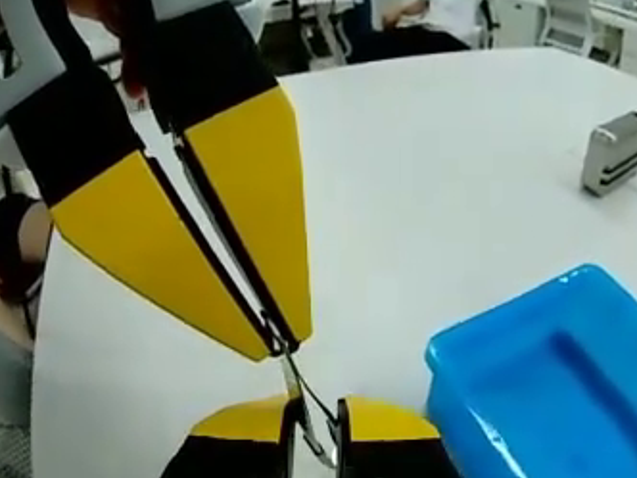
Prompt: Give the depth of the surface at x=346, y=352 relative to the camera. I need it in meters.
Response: Around 0.240 meters

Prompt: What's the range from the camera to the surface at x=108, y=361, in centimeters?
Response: Around 23.5 centimeters

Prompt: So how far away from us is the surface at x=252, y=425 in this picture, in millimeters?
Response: Around 88 millimeters

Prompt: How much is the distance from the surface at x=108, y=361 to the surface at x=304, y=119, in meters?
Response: Around 0.398 meters

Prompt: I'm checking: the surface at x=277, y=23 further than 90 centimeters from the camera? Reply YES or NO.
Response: YES

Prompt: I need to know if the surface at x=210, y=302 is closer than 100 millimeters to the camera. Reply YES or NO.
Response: YES

